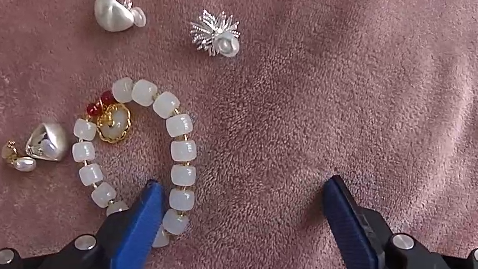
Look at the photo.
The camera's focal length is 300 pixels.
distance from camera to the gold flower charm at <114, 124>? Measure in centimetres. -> 12 cm
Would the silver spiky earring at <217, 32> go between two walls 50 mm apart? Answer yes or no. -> Yes
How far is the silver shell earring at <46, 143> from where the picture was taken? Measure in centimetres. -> 11 cm
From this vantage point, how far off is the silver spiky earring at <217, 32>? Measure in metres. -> 0.12 m
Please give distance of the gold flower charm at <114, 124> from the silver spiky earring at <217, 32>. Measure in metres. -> 0.06 m
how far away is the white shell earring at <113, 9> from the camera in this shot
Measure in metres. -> 0.12 m
